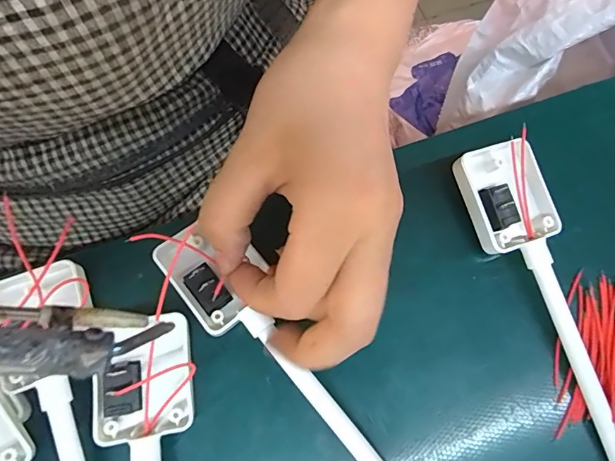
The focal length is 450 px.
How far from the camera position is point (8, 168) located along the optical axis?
264 millimetres

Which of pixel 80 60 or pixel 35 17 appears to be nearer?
pixel 35 17

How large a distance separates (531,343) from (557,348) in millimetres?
11

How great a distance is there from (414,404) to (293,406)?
5.3 centimetres

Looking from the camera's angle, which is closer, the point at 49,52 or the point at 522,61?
the point at 49,52

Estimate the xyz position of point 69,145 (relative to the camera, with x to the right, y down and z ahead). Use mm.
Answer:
(-134, -49, 261)

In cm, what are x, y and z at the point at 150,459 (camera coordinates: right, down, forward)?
(-6.2, 9.1, 18.8)

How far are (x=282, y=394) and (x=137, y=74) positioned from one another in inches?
5.77

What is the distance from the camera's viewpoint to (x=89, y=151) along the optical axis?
26.2 centimetres

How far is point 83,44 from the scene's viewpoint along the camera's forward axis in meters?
0.15

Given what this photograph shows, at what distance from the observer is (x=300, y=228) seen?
0.488 feet

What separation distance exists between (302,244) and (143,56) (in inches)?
3.72

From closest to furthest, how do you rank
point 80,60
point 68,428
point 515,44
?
1. point 80,60
2. point 68,428
3. point 515,44

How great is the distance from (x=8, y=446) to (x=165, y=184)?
0.546 ft

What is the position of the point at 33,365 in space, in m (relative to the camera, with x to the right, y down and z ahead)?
(-0.074, 0.036, 0.129)

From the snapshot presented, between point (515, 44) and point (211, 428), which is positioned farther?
point (515, 44)

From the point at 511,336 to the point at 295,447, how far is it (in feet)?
0.35

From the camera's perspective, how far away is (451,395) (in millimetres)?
198

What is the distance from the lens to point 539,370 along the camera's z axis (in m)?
0.20

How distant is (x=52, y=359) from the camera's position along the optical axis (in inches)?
5.16

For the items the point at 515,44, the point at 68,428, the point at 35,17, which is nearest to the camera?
the point at 35,17

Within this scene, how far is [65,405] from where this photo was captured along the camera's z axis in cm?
19.6

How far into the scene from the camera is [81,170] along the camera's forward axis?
0.883 ft
